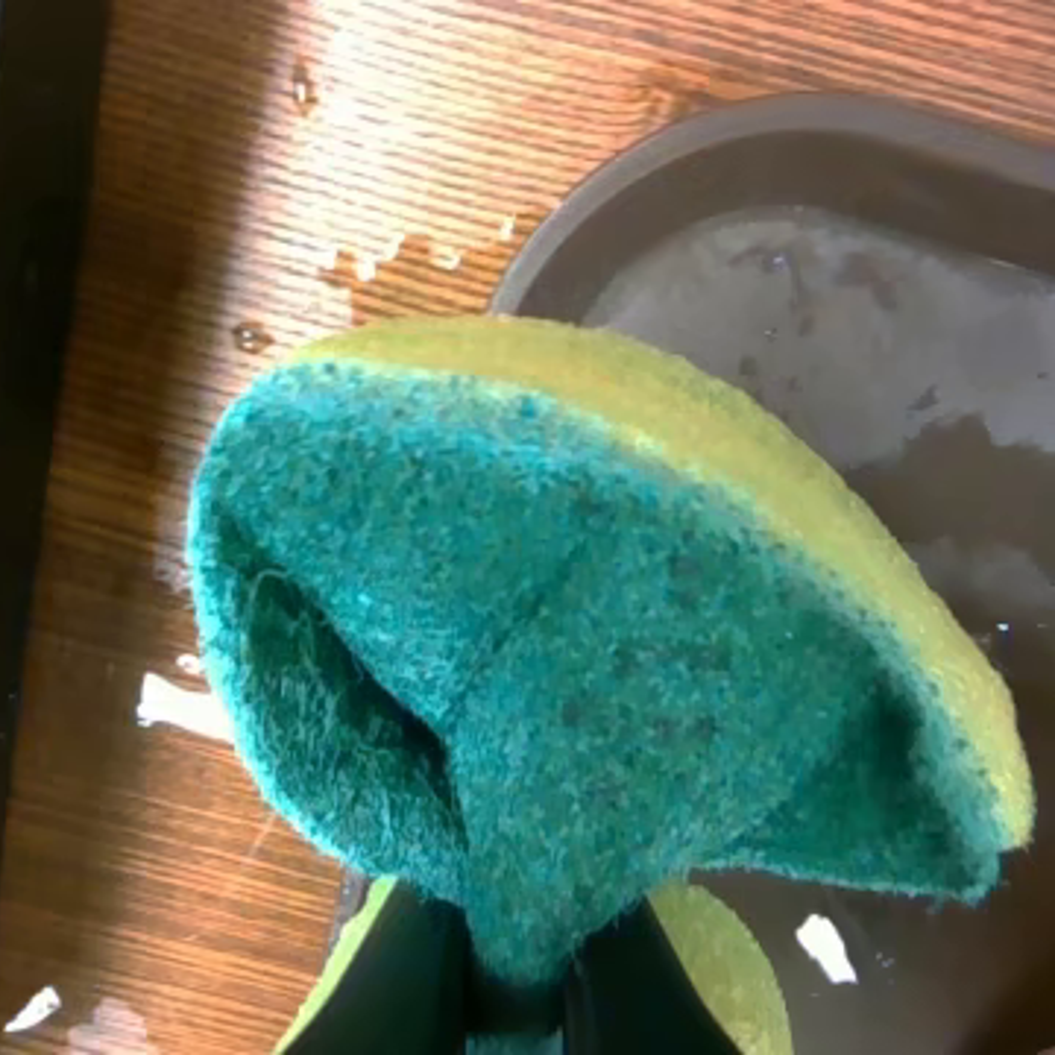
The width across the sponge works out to 6 cm.
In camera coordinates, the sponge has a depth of 7 cm.
